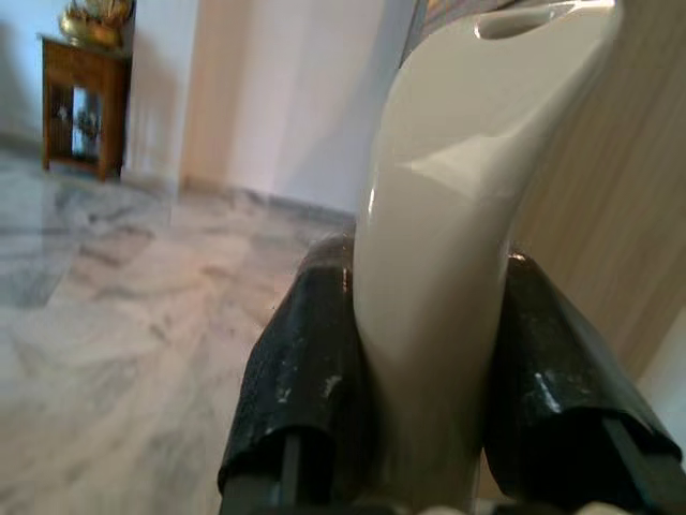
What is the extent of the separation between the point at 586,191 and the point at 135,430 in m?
1.058

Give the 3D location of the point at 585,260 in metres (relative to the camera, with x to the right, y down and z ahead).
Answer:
(0.455, 0.019, 0.807)

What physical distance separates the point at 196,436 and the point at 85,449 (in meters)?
0.224

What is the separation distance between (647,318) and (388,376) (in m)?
0.985

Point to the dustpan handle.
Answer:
(466, 216)

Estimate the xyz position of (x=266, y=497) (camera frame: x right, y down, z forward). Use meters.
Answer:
(-0.014, 0.044, 0.077)

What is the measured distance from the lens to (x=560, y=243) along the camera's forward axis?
79.7cm

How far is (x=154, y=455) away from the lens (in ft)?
3.042

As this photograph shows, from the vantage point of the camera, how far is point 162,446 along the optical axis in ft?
3.128

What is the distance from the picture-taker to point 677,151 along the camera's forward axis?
751 mm

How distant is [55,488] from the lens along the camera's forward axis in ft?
2.655

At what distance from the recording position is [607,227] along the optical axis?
31.05 inches

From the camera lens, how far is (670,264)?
0.808 m

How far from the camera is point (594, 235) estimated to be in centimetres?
79.3

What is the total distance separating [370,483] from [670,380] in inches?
41.35
